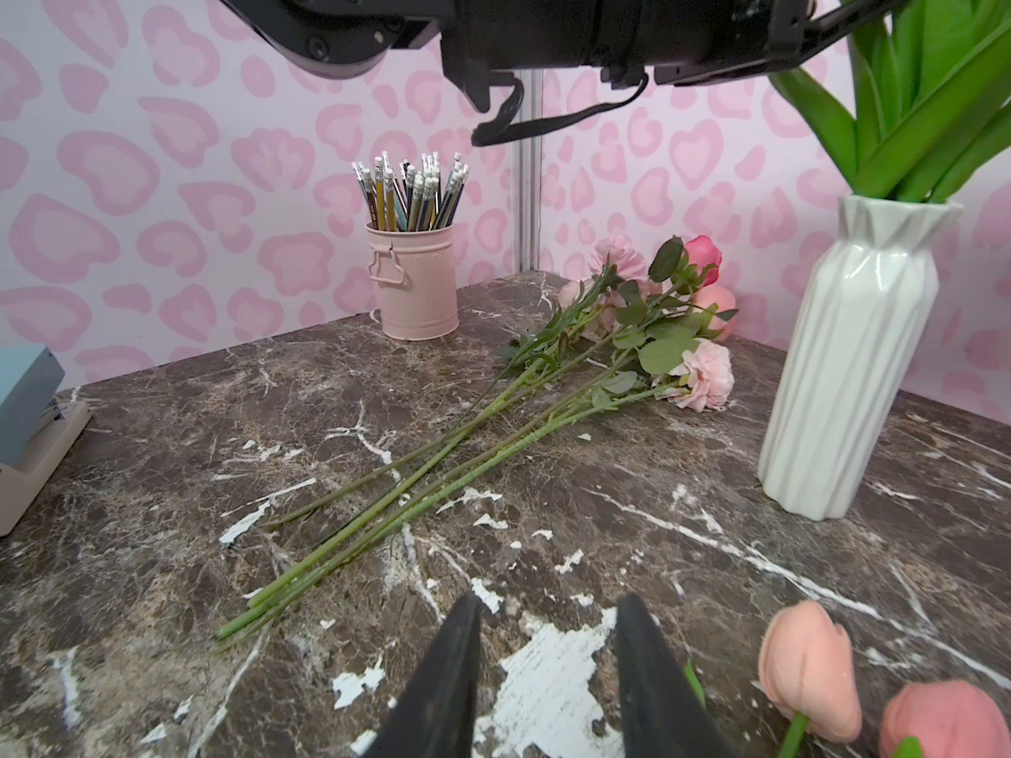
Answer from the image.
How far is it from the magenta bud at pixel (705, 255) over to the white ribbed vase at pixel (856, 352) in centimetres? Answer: 26.8
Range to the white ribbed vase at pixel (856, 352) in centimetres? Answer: 23.7
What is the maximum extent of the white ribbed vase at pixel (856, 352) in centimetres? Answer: 17.9
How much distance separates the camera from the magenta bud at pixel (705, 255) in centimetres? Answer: 48.4
